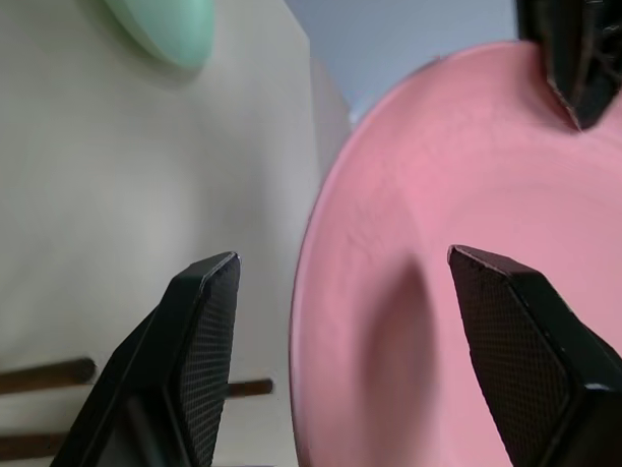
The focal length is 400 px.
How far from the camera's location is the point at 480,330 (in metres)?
0.087

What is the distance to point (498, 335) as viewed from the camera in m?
0.078

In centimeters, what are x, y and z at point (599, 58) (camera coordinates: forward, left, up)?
(13.0, -9.3, 5.7)

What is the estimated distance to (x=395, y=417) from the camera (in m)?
0.101

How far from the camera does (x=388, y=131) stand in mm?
110

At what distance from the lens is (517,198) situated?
0.141 meters

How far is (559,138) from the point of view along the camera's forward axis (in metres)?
0.146

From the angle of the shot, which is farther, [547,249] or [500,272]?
[547,249]

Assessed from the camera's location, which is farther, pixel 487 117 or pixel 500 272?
pixel 487 117

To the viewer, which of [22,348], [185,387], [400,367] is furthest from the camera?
[22,348]

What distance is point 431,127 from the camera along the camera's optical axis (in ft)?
0.405

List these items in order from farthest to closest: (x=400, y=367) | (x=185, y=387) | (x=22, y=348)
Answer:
1. (x=22, y=348)
2. (x=400, y=367)
3. (x=185, y=387)

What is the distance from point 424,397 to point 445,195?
62 millimetres

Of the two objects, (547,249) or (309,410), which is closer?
(309,410)

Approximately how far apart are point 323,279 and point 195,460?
0.043 meters

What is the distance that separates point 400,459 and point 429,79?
10.2 centimetres

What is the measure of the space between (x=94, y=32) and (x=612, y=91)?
0.284 meters

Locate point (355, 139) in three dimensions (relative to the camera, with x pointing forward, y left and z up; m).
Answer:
(0.098, -0.011, 0.023)

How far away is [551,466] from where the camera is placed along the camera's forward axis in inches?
2.55

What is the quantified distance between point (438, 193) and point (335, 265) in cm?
5.2

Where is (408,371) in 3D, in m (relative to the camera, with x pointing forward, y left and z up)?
(0.107, -0.026, -0.037)

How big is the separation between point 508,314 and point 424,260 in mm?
45

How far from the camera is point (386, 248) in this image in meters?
0.110
